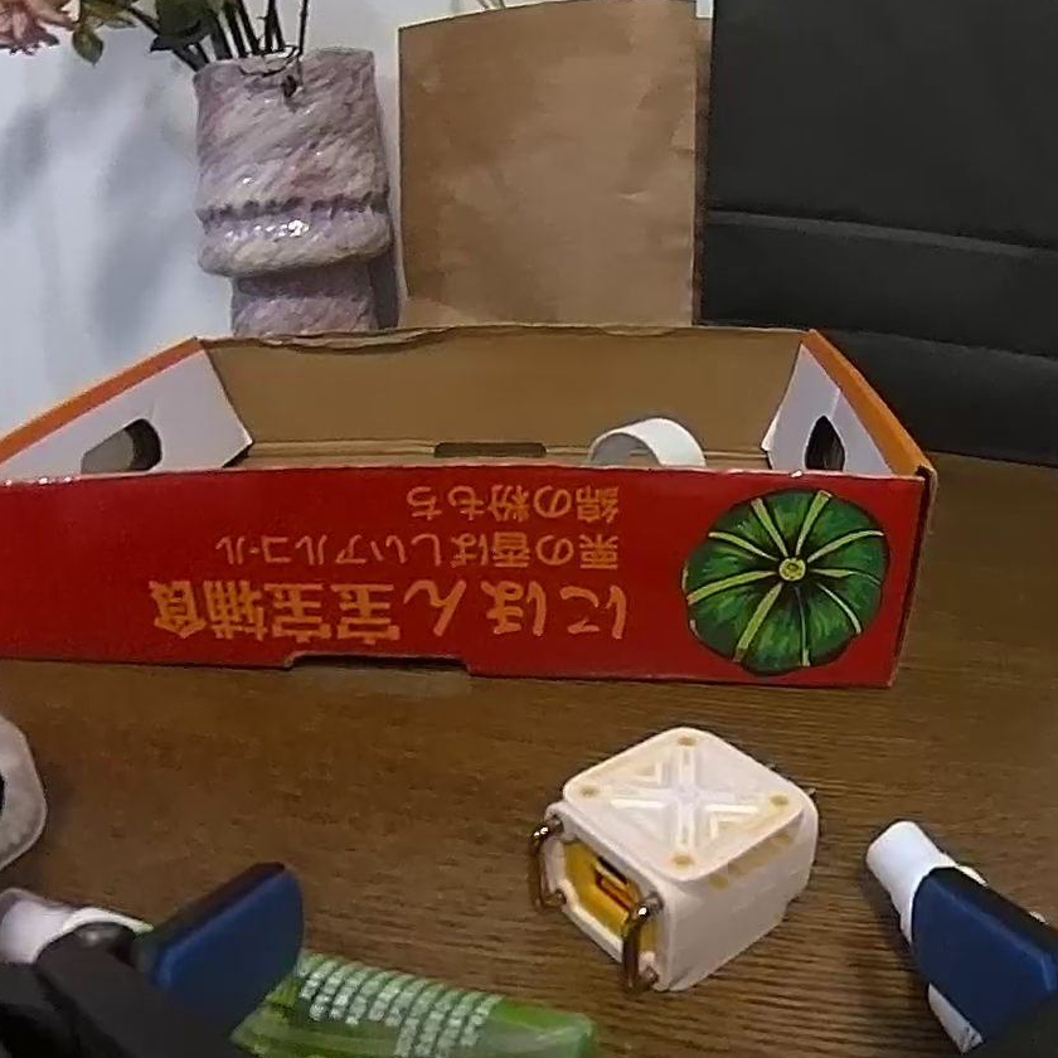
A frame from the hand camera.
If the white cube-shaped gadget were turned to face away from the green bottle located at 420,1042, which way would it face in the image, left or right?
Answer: right
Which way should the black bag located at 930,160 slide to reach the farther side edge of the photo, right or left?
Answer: left
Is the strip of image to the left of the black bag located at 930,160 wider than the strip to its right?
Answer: yes
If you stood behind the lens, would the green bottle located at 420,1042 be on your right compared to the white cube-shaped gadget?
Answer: no
